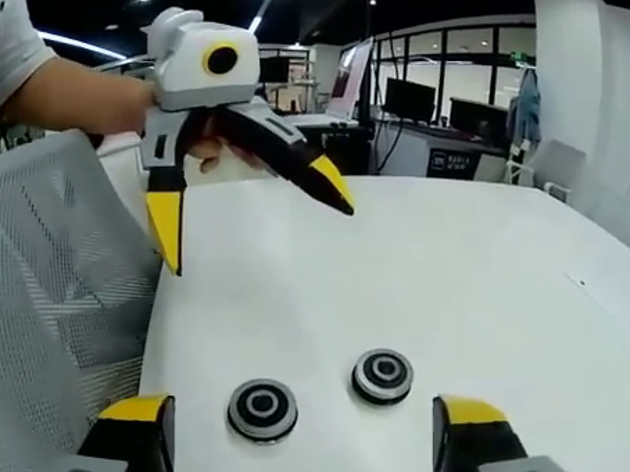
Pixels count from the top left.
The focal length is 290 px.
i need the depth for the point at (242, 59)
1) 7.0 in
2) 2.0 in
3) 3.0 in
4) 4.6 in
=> 1
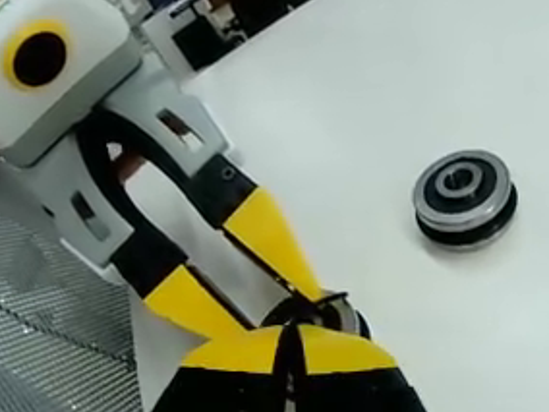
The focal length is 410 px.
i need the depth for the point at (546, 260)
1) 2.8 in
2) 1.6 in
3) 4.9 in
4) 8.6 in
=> 3
